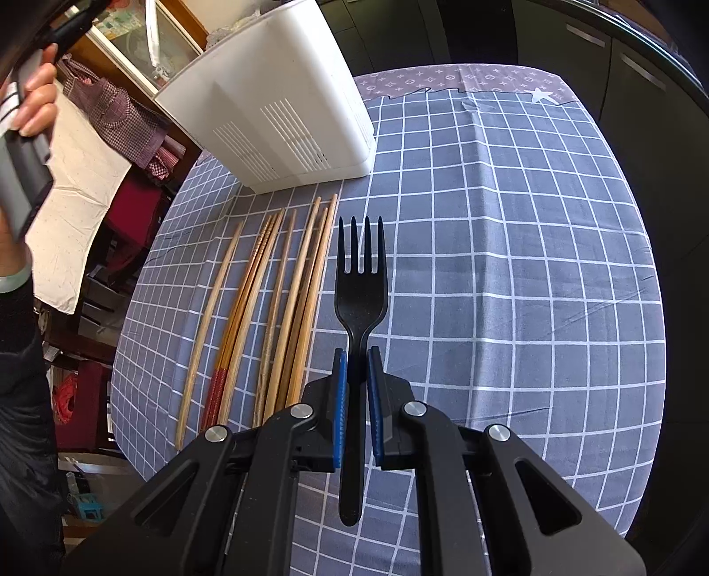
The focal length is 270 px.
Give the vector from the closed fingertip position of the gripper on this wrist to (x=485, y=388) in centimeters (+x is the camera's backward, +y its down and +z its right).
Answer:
(-0.4, 1.7, 7.4)

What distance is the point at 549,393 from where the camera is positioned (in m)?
0.117

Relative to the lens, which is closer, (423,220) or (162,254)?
(423,220)

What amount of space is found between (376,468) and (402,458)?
9.3 centimetres

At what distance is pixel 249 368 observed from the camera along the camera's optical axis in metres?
0.194

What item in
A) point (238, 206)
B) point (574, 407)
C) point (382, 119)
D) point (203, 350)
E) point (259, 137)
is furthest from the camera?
point (238, 206)

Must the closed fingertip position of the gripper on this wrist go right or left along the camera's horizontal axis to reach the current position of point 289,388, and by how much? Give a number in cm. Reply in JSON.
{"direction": "left", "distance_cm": 4.3}

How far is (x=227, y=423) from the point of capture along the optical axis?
0.603 ft

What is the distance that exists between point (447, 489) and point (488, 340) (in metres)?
0.112

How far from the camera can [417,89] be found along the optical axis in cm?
25.0

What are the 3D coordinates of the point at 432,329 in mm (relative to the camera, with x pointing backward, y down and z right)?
(-157, 22, 48)

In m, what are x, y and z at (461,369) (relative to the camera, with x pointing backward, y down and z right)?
(-0.142, 0.044, 0.062)

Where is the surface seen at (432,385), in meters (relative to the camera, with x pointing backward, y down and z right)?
(-0.146, 0.053, 0.046)

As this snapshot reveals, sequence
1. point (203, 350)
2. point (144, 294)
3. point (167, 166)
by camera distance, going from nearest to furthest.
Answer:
point (203, 350) → point (144, 294) → point (167, 166)

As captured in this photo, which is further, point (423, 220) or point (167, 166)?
point (167, 166)

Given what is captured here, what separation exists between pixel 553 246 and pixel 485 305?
6.6 cm

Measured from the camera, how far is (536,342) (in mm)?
130

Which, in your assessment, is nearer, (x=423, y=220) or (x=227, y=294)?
(x=423, y=220)

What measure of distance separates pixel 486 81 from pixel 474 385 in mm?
324

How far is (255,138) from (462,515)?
0.799 feet

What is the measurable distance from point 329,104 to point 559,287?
0.188m

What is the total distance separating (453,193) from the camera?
18.3 cm

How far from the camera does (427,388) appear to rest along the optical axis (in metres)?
0.146

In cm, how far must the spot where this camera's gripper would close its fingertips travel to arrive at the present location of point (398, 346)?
4.1

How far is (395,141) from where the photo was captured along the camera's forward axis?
0.225m

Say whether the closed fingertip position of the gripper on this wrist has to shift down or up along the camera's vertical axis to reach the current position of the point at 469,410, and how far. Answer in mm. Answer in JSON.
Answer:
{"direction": "down", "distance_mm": 29}

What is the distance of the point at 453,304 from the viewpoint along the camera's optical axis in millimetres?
157
